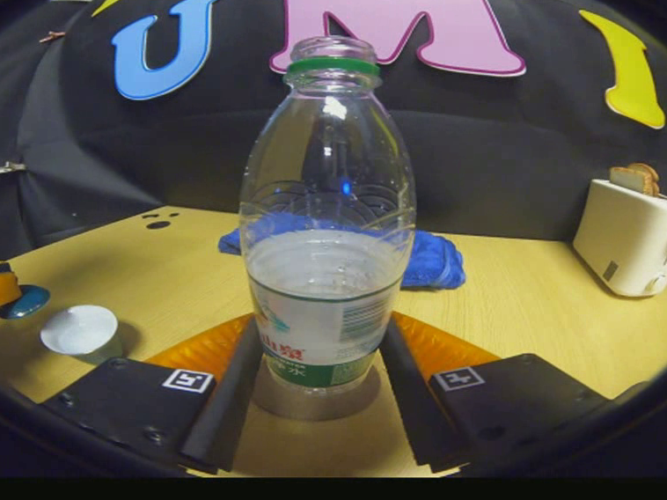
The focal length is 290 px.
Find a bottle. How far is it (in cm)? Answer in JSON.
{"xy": [328, 189], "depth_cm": 8.5}
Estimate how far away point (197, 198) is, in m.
0.70
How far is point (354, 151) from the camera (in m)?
0.08
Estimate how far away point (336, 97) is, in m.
0.09
